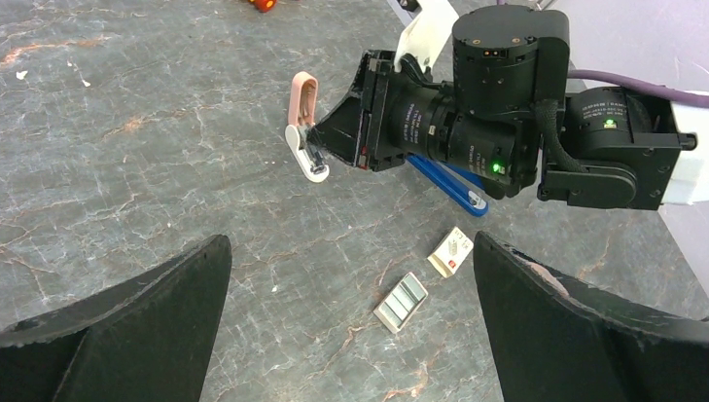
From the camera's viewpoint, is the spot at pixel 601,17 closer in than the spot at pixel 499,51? No.
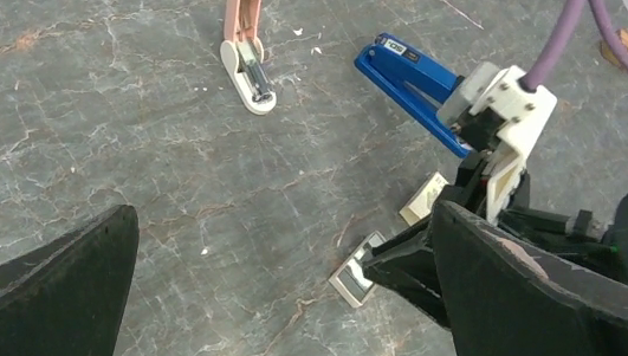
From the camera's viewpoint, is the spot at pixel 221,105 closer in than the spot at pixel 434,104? Yes.
